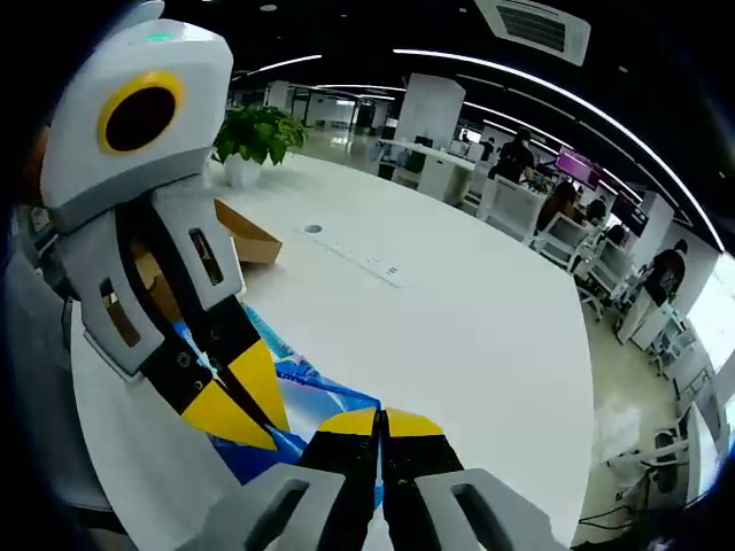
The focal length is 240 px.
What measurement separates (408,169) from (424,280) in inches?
181.28

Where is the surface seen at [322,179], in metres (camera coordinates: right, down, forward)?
(-0.216, -0.443, 0.842)

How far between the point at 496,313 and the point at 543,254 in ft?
6.682

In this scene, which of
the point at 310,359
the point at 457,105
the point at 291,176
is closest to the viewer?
the point at 310,359

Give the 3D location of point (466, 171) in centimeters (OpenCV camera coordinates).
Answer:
(119.7, -167.3, 283.5)

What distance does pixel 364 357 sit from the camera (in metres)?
0.305

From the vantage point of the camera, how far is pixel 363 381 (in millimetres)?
278

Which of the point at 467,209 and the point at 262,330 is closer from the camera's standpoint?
the point at 262,330

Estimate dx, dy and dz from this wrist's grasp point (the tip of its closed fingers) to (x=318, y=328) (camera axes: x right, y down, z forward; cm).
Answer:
(-9.3, -0.9, 19.6)

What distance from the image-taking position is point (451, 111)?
13.501 feet

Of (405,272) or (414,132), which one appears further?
(414,132)

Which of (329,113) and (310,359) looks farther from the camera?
(329,113)

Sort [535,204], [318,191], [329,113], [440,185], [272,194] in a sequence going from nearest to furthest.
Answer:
1. [272,194]
2. [318,191]
3. [535,204]
4. [440,185]
5. [329,113]

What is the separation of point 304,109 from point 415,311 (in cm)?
691.5

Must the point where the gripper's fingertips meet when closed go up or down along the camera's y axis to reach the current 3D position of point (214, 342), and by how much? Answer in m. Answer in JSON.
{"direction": "up", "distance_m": 0.036}

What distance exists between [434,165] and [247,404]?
3.199 m

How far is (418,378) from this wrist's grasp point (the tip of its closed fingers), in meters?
0.181

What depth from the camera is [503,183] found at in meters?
1.615

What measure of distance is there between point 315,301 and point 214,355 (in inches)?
10.97

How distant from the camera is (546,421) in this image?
26.3 centimetres

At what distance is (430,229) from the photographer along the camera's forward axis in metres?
0.664

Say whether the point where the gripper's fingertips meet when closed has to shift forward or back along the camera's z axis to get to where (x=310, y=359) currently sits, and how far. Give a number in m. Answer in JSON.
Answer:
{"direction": "forward", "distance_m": 0.157}

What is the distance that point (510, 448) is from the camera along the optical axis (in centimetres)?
23.1

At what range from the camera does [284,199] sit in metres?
0.639

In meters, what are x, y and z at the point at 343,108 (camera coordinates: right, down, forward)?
(-0.877, -4.766, 4.819)

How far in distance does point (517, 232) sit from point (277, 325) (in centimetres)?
197.0

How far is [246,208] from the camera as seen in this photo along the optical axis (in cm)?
56.0
